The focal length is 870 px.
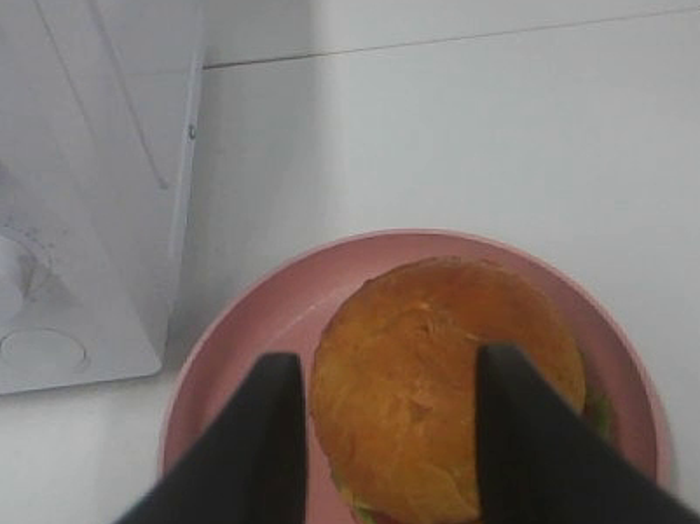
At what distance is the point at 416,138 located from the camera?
0.528 metres

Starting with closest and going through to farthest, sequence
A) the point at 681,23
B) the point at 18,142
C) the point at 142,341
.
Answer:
the point at 18,142 < the point at 142,341 < the point at 681,23

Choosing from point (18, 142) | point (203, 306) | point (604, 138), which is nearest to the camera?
point (18, 142)

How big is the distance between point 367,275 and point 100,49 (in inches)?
6.63

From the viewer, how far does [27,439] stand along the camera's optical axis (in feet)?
1.378

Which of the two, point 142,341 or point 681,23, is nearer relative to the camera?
point 142,341

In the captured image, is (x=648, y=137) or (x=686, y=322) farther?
(x=648, y=137)

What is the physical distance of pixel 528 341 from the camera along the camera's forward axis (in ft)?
1.029

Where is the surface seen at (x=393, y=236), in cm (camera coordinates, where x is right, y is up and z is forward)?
(2.2, 1.3, 44.1)

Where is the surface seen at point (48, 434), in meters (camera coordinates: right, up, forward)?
(-0.139, -0.079, 0.420)

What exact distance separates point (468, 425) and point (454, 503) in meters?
0.028

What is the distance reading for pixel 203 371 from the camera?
402 millimetres

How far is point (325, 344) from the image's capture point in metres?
0.335

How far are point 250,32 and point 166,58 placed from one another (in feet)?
0.483

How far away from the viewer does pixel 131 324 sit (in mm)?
384

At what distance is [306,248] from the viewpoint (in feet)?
1.571

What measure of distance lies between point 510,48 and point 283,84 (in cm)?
15.5

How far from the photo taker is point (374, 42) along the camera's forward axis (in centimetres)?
59.5

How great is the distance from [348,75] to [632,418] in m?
0.300

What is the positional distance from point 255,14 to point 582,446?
582mm

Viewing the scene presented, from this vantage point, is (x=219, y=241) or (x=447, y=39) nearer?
(x=219, y=241)

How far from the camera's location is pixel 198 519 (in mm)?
80

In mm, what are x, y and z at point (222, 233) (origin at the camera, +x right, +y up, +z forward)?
(-71, 16, 492)
